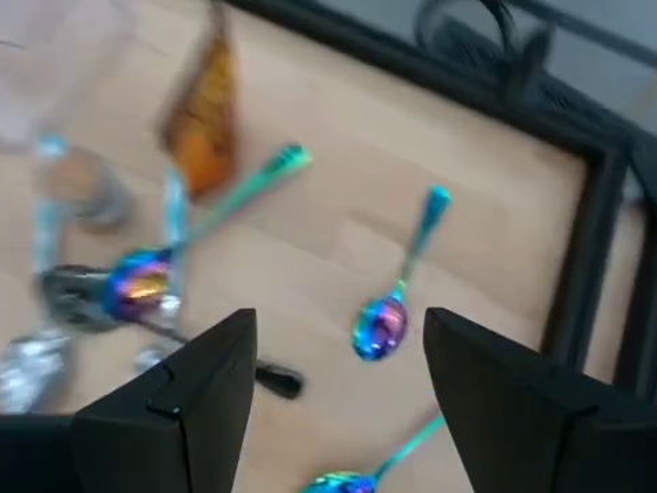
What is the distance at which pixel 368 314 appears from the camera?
0.296 meters

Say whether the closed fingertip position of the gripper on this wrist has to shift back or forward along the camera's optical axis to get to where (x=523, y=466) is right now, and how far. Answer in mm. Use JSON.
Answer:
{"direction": "back", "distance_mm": 40}

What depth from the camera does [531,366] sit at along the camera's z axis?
74 millimetres

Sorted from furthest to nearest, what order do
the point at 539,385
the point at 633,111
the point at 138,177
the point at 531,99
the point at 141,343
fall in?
the point at 633,111, the point at 531,99, the point at 138,177, the point at 141,343, the point at 539,385

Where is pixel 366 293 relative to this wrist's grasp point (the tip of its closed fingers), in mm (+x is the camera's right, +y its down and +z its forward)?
(22, 13, 191)

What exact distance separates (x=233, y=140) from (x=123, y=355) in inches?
6.16

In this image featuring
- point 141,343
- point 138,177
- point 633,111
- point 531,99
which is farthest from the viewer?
point 633,111

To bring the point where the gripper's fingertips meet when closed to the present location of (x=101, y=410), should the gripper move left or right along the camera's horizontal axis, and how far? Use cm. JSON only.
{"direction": "left", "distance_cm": 3.2}

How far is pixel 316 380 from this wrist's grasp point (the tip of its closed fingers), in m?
0.184

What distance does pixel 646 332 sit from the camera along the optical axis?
1.009ft

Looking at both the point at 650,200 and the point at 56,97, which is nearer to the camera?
the point at 56,97

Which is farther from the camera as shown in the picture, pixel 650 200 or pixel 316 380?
pixel 650 200

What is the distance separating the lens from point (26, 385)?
23.7 centimetres

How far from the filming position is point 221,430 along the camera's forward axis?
73 mm

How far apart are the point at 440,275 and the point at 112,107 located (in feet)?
0.860

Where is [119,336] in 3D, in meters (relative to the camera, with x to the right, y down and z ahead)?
(-0.131, 0.056, 0.266)

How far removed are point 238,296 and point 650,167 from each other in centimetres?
31.2

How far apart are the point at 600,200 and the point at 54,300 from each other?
14.92 inches

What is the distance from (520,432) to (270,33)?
0.344 metres

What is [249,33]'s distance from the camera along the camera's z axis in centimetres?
34.0

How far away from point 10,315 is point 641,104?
179.1 centimetres

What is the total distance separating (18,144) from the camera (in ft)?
0.947

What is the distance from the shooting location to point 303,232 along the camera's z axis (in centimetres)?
30.5

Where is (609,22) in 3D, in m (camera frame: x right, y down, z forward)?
(0.955, -0.763, 1.567)

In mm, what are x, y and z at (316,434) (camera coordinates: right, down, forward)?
(-8, 117, 272)

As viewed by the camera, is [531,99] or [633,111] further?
[633,111]

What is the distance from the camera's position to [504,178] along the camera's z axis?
341mm
